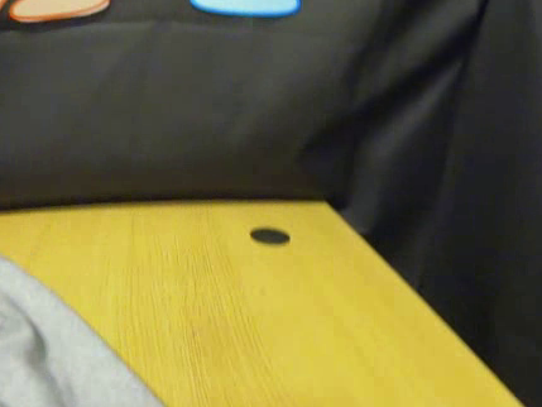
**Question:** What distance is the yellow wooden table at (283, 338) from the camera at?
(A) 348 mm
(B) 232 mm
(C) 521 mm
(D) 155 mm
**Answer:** (A) 348 mm

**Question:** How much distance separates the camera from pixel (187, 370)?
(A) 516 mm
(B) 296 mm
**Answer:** (B) 296 mm

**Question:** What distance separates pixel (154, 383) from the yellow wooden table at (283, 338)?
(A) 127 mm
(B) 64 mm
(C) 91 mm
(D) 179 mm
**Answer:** (A) 127 mm

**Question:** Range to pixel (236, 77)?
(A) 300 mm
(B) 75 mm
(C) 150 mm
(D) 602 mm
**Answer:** (D) 602 mm

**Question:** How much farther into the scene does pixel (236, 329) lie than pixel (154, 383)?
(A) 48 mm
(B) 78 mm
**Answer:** (B) 78 mm

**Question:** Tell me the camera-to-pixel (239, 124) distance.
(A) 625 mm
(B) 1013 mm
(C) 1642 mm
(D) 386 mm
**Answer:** (A) 625 mm

